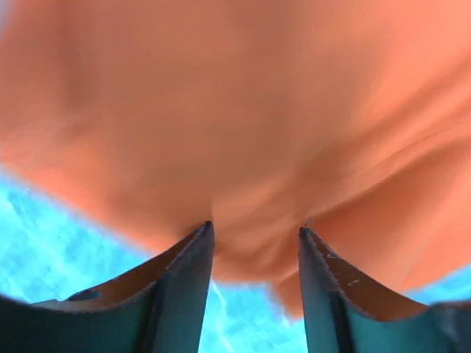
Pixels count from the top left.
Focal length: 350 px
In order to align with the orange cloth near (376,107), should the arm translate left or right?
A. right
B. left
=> A
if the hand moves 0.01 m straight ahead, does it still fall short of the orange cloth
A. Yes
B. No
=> A
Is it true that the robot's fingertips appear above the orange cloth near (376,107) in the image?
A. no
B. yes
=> A
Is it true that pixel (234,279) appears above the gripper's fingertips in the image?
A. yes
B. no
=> B
